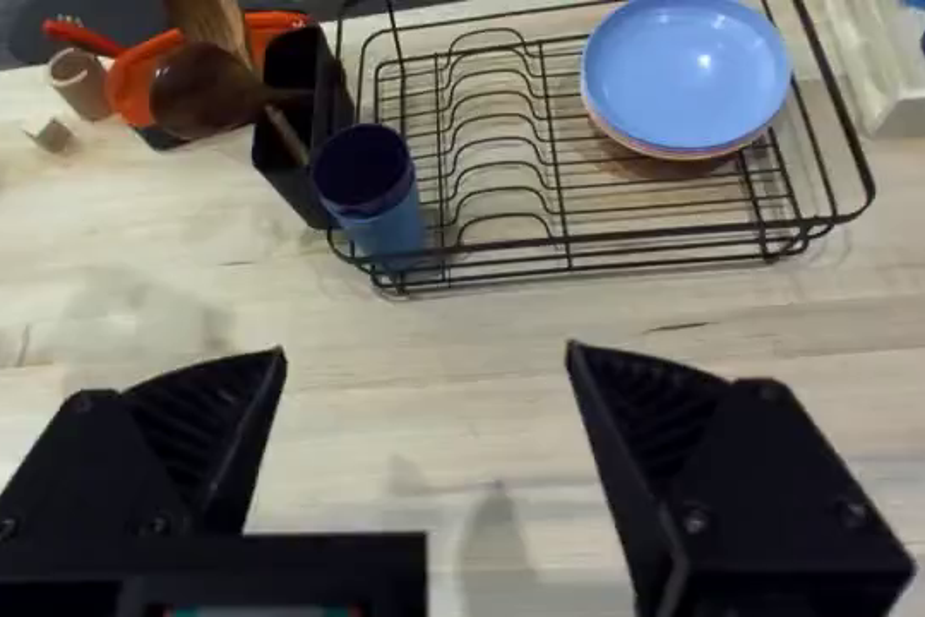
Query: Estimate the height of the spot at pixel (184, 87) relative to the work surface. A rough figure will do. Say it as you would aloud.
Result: Twenty-two centimetres
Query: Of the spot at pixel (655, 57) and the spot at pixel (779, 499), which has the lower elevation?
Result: The spot at pixel (655, 57)
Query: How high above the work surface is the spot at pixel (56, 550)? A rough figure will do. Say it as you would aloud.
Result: Forty-two centimetres
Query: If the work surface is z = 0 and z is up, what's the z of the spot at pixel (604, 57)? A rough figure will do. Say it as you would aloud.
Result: Five centimetres
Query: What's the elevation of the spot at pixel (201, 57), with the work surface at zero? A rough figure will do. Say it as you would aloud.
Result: Twenty-two centimetres
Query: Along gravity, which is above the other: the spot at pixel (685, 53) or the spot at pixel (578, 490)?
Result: The spot at pixel (685, 53)
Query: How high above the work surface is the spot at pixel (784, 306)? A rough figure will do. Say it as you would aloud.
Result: Zero centimetres
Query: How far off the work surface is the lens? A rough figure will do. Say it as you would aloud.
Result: Fifty-one centimetres
